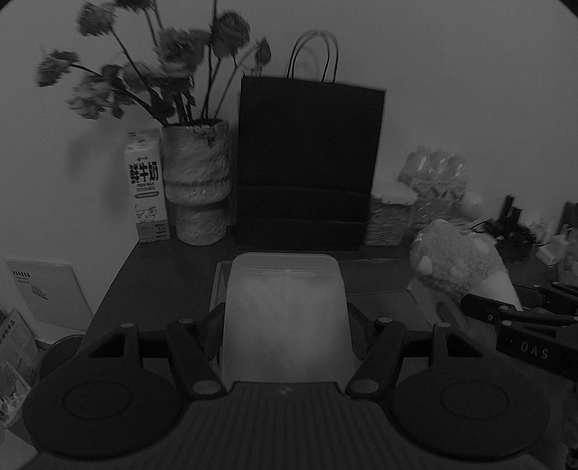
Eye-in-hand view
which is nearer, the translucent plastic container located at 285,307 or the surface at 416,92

The translucent plastic container located at 285,307.

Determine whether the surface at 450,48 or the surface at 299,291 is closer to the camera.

The surface at 299,291.

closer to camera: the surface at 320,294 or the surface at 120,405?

The surface at 120,405.

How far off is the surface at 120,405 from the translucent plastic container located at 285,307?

89mm.

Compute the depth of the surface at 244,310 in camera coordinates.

124mm.

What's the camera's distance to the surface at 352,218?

530mm.

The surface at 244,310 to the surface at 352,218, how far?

440mm.

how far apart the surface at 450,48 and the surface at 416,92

170mm.

